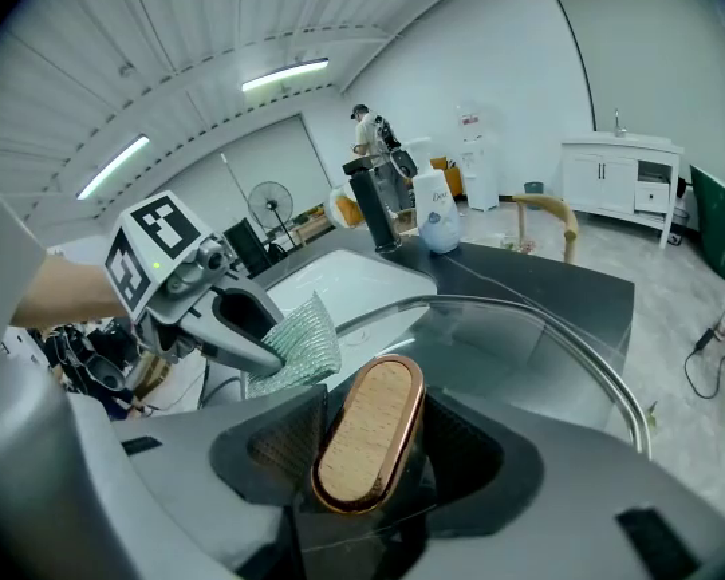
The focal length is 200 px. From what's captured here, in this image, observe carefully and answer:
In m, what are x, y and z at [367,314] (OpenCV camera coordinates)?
(0.006, 0.030, 0.249)

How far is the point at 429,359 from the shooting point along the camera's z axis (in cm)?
17.2

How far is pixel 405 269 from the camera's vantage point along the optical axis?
322 mm

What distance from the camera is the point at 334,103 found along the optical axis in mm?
3173

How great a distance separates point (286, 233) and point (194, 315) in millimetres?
3662

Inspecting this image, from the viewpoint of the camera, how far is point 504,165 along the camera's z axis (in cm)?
192.8

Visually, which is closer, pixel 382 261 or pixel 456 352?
pixel 456 352

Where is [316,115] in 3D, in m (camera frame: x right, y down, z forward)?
(-0.942, -3.390, 3.187)

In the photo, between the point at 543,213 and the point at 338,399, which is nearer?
the point at 338,399

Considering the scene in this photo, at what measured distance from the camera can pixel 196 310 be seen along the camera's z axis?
15.0 cm

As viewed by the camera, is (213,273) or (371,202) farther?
(371,202)

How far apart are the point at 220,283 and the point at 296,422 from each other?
17.2 centimetres

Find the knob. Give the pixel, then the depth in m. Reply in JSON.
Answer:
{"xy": [366, 427], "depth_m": 0.092}

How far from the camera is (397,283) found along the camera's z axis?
303 mm

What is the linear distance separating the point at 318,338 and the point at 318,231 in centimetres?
403.3

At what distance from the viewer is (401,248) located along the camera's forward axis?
1.276 ft

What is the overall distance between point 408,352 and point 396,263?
199 millimetres

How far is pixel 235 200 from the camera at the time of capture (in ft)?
10.683
